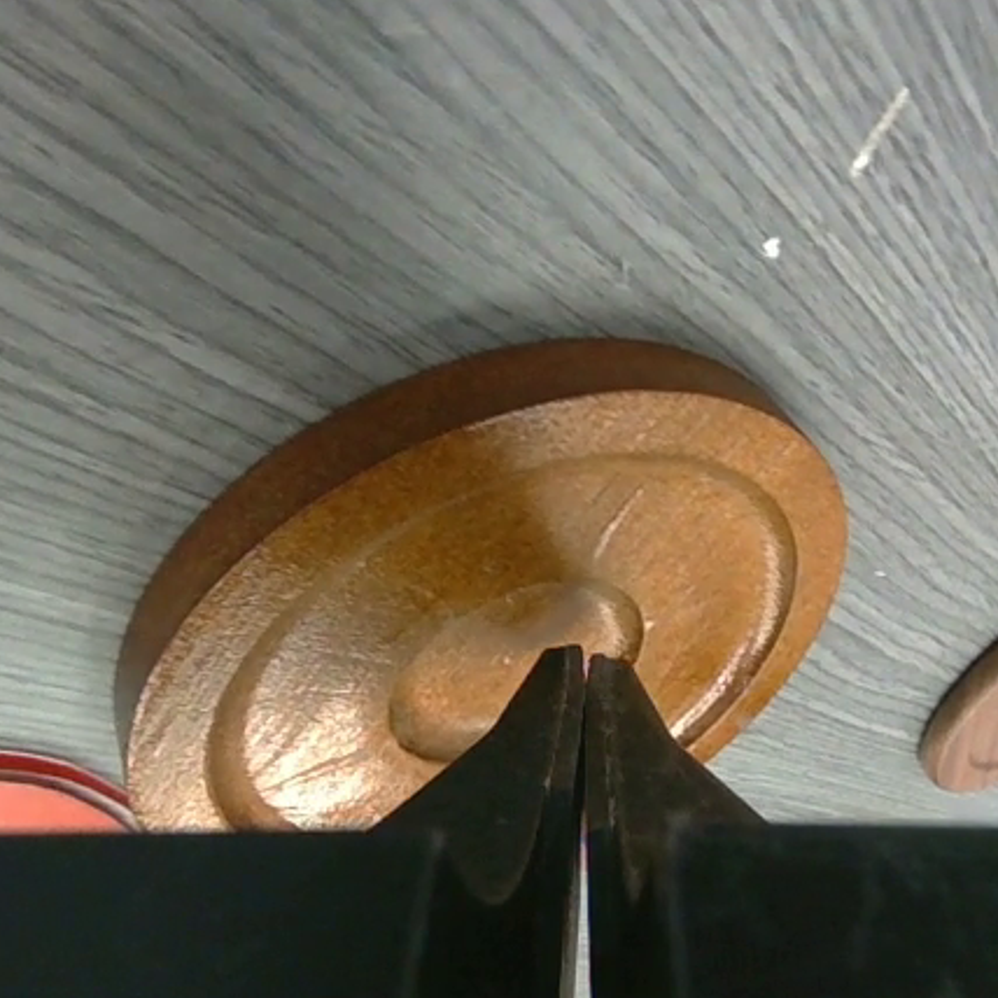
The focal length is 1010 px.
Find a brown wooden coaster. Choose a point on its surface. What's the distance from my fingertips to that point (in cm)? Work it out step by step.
Where the fingertips would meet: at (575, 665), depth: about 14.9 cm
Brown wooden coaster: at (572, 493), depth: about 12.6 cm
Forward = object depth - fingertip depth = 12.6 - 14.9 = -2.3 cm
Right of the fingertips: about 0.0 cm
Down from the fingertips: about -2.4 cm
Distance = sqrt(forward^2 + right^2 + down^2) = sqrt((-2.3)^2 + 0.0^2 + (-2.4)^2) = 3.3 cm
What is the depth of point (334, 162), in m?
0.093
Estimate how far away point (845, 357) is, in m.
0.144
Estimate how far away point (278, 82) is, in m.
0.086
